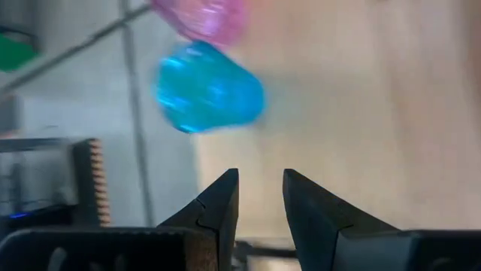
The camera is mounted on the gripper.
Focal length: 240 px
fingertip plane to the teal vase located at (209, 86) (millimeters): 78
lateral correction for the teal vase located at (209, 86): left
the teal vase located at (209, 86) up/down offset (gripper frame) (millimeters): up by 30
